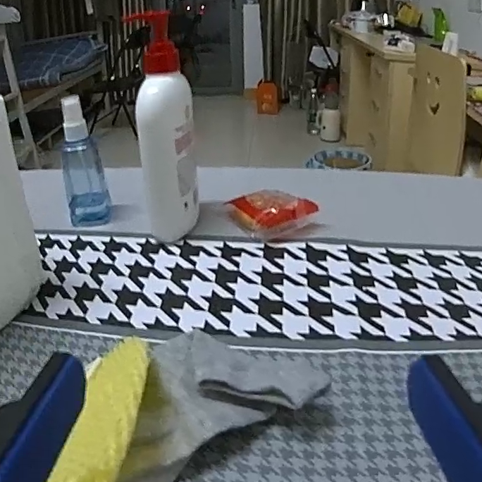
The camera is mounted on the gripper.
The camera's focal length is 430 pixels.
Operator: If a robot wrongly reported which side of the grey sock seen at x=238, y=393 the blue spray bottle seen at x=84, y=175 is on, what did it report, right or left?
Robot: right
Operator: Which sideways nudge to the red snack packet seen at x=273, y=213 is the risky one with the white pump bottle seen at x=168, y=153 nearby, left or right from the camera's view?
Robot: left
Operator: If a card slides sideways across the lens and the red snack packet seen at x=273, y=213 is still visible after the blue spray bottle seen at x=84, y=175 is hidden, which side did the card come from, right or left?
Robot: left
Operator: Using a heat-style depth colormap where near is light and far is dark, would the grey sock seen at x=238, y=393 or the blue spray bottle seen at x=84, y=175 be the darker patch? Answer the grey sock seen at x=238, y=393 or the blue spray bottle seen at x=84, y=175.
Robot: the blue spray bottle
